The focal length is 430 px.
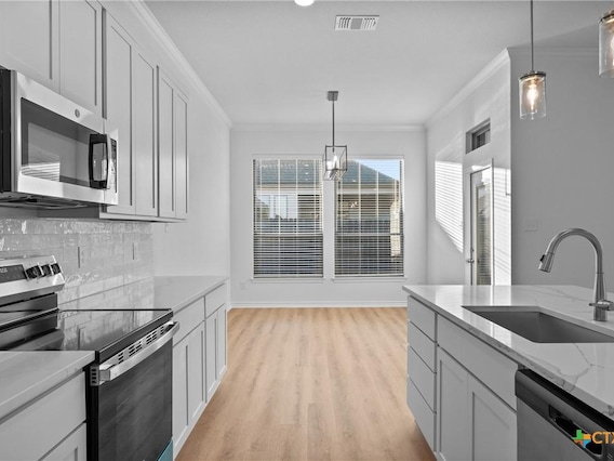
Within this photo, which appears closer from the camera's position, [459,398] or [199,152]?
[459,398]

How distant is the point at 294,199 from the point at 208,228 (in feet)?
6.58

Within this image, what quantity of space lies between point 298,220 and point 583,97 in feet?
13.9

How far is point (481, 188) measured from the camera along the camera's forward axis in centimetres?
489

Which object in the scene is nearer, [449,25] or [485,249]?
[449,25]

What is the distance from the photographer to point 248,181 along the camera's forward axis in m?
6.99

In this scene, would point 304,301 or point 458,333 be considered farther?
point 304,301

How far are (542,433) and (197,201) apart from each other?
4.30 metres

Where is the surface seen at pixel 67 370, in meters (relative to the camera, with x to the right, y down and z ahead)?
(-0.66, 0.39, 1.20)

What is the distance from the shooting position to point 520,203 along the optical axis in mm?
4073

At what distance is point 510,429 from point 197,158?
430 cm

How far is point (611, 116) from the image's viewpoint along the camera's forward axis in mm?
4030

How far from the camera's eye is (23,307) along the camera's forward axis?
1723mm

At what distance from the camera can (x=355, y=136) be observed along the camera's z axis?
275 inches

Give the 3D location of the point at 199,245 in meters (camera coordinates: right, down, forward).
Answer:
(-1.24, 0.17, 4.98)

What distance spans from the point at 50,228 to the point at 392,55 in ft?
10.8

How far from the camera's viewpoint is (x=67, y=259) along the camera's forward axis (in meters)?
2.32

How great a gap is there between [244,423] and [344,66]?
340cm

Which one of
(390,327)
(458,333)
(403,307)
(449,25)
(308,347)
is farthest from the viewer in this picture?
(403,307)

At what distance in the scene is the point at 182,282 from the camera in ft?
10.2

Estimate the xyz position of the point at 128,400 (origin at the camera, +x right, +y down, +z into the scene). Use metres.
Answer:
(-0.63, 0.60, 1.54)

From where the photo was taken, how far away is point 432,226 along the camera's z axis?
6643 mm

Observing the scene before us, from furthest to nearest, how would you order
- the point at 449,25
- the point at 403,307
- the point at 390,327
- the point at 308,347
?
1. the point at 403,307
2. the point at 390,327
3. the point at 308,347
4. the point at 449,25
